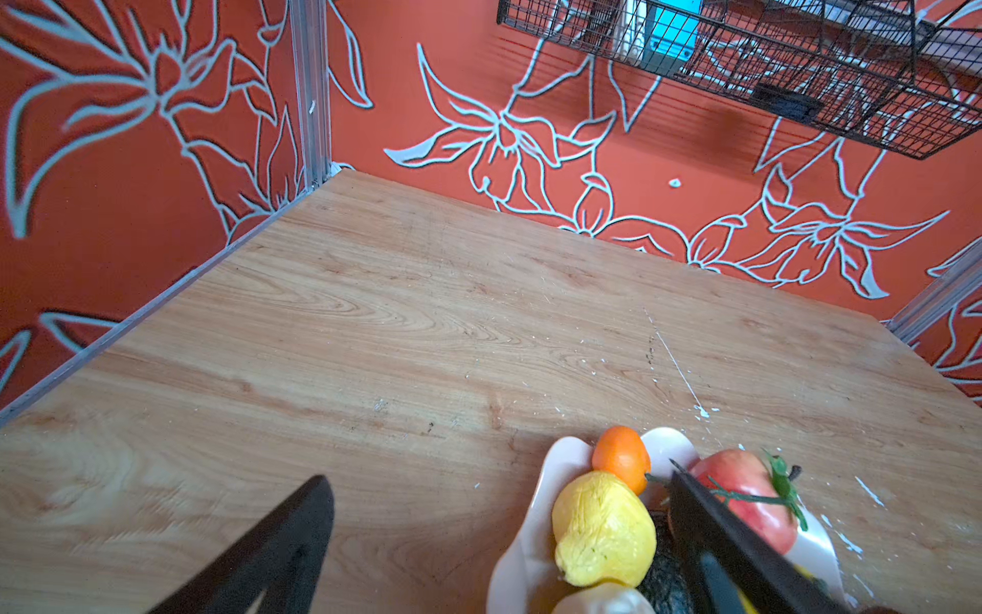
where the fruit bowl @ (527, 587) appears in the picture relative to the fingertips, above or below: below
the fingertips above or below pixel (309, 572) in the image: above
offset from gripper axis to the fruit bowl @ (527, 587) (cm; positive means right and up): [1.6, -12.7]
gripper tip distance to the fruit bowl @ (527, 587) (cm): 13.4
